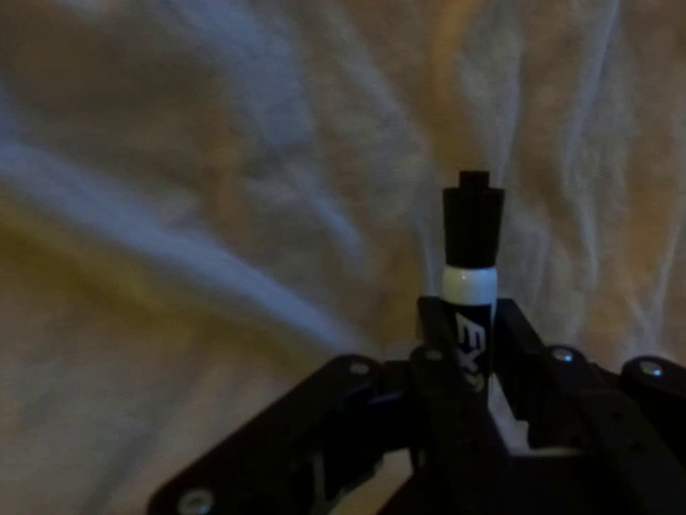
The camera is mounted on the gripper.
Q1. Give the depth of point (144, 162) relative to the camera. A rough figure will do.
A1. About 144 millimetres

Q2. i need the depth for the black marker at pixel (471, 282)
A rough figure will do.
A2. About 148 millimetres

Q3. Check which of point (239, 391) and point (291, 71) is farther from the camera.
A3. Point (239, 391)

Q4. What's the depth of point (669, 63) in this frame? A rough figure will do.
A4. About 176 millimetres

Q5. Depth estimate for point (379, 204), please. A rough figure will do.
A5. About 166 millimetres

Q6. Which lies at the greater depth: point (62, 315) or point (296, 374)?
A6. Point (296, 374)

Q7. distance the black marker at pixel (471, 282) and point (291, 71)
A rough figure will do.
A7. About 77 millimetres

